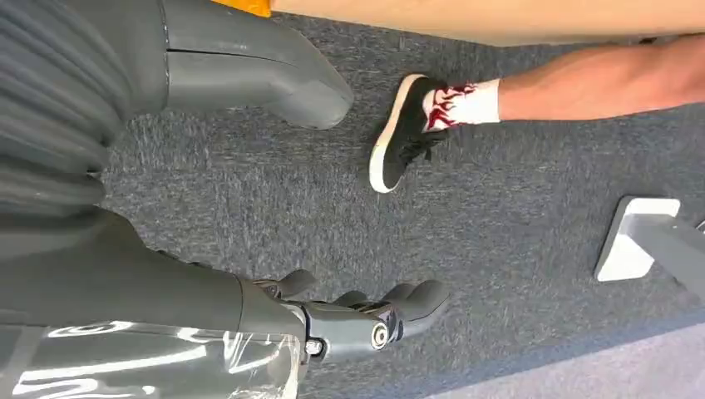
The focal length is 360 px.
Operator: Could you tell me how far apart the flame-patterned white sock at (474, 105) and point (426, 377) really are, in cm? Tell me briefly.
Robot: 89.1 centimetres
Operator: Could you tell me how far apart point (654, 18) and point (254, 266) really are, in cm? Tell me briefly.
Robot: 84.8 centimetres
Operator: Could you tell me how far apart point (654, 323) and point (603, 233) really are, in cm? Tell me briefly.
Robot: 73.1 centimetres
